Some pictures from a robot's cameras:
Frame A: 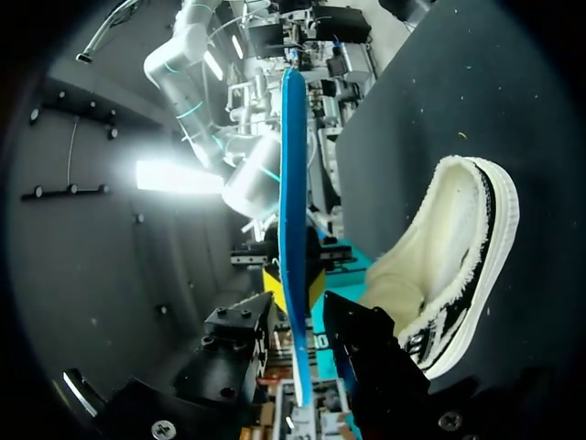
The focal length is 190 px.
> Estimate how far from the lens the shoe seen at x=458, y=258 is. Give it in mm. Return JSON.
{"value_mm": 135}
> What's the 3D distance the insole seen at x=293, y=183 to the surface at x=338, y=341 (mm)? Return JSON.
{"value_mm": 72}
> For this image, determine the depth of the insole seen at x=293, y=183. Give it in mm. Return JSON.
{"value_mm": 80}
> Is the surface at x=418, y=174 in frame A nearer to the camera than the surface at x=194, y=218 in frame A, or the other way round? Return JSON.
{"value": "surface at x=418, y=174 in frame A"}
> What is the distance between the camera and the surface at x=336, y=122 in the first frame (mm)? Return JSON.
{"value_mm": 2705}
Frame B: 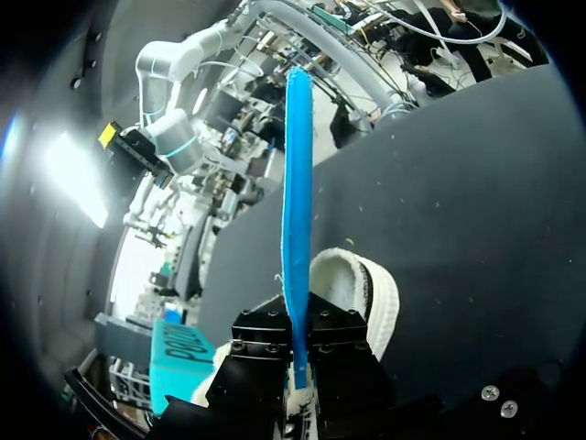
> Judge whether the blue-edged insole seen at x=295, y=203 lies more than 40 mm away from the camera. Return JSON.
{"value": true}
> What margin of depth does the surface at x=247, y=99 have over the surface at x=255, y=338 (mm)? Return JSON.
{"value_mm": 3851}
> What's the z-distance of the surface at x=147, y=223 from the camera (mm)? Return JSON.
{"value_mm": 1140}
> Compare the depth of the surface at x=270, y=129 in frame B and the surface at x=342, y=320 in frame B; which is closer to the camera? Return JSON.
{"value": "surface at x=342, y=320 in frame B"}
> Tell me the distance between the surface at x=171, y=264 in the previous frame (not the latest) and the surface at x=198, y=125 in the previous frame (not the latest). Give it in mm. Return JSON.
{"value_mm": 2922}
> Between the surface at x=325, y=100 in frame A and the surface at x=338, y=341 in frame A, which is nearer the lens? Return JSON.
{"value": "surface at x=338, y=341 in frame A"}
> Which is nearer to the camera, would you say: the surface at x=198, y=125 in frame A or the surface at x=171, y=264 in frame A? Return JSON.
{"value": "surface at x=198, y=125 in frame A"}
